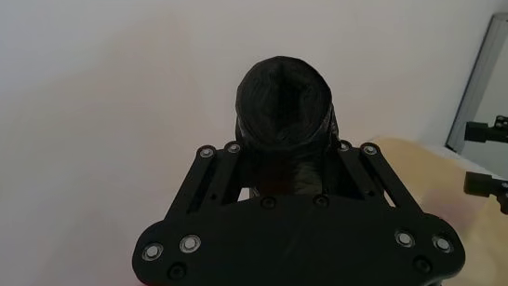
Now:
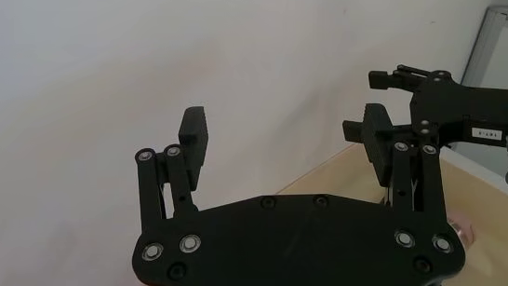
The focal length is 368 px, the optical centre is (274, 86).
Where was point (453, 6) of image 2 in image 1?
[459, 13]
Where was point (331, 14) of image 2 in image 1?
[343, 18]
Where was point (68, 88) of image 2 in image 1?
[103, 79]
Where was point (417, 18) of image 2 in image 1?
[424, 23]
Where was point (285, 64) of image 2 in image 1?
hidden
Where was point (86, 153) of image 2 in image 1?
[116, 141]
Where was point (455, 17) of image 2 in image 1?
[461, 24]
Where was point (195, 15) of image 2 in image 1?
[219, 15]
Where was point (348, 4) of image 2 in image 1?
[359, 8]
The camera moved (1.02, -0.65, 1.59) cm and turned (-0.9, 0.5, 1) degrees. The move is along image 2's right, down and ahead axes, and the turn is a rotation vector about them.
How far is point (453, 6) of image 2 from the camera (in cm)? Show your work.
In image 1: (459, 13)
Lens distortion: small
Without the rotation = (459, 13) rotated by (0.9, -0.5, -1) degrees = (454, 4)
Disparity in y = 4 - 6 = -2 px, too small to triangulate
Depth ~ 54.8 cm
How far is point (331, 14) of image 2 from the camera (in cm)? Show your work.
In image 1: (343, 18)
Lens distortion: small
Without the rotation = (343, 18) rotated by (0.9, -0.5, -1) degrees = (339, 11)
Disparity in x = 339 - 331 = 8 px, too small to triangulate
Depth ~ 35.2 cm
